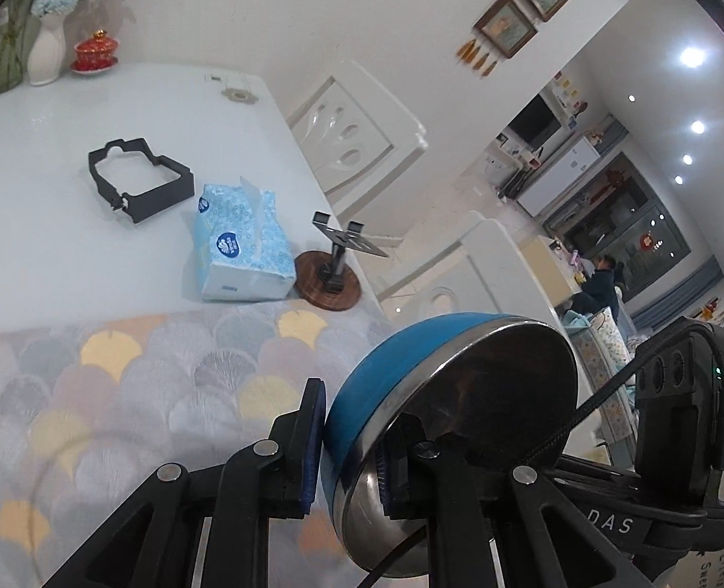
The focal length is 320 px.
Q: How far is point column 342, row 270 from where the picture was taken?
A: ~376mm
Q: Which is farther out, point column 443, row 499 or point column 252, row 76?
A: Point column 252, row 76
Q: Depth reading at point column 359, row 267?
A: ~456mm
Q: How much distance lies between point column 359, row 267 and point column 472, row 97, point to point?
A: ~1039mm
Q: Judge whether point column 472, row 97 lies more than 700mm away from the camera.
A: Yes
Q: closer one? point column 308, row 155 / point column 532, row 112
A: Point column 308, row 155
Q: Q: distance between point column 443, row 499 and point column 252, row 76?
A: ~920mm
